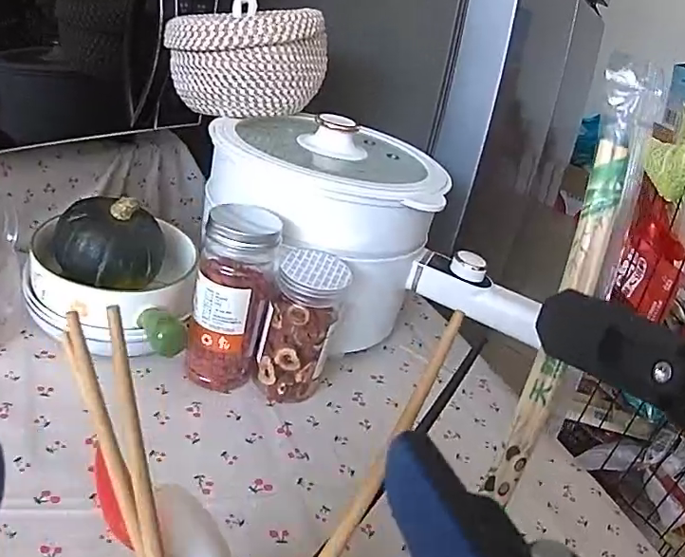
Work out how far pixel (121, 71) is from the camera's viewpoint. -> 598 mm
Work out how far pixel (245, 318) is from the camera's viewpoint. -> 446 mm
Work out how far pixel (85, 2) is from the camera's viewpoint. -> 512 mm
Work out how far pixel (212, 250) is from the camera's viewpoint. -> 423 mm
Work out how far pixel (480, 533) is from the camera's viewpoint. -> 86 mm
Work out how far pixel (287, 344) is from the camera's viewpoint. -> 465 mm
